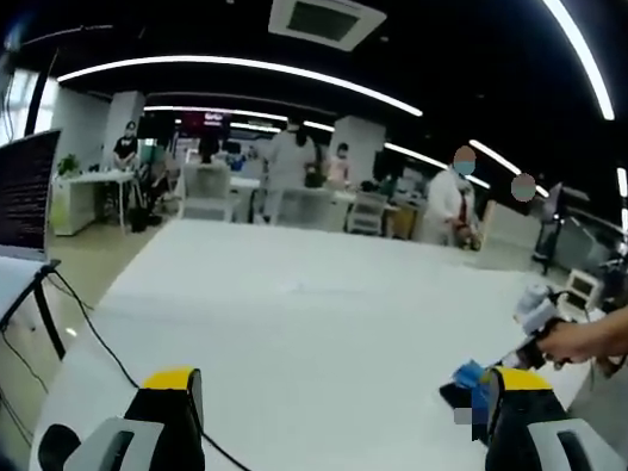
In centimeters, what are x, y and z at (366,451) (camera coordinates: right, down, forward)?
(5.7, 26.4, 22.1)

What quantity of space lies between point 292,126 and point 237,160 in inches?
151.00

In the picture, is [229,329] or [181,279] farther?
[181,279]

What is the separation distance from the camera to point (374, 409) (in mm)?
293

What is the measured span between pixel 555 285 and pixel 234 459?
203.5 cm

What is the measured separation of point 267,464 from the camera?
0.191 m

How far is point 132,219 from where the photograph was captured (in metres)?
3.118

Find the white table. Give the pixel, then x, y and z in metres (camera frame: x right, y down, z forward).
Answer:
(302, 326), at (-0.026, 0.182, 0.486)

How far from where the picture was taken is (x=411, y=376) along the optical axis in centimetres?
36.9

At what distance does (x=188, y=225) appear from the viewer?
3.340ft

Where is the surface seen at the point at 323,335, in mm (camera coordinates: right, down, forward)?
(16, 194, 463)

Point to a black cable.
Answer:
(242,468)

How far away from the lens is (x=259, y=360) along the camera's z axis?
1.207 feet

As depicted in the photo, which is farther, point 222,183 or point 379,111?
point 379,111

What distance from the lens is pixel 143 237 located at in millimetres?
2962

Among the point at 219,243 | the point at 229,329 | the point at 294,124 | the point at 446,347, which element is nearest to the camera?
the point at 229,329

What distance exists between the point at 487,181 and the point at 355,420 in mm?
6578

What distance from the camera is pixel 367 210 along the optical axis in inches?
133.88

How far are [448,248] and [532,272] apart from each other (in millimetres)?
803
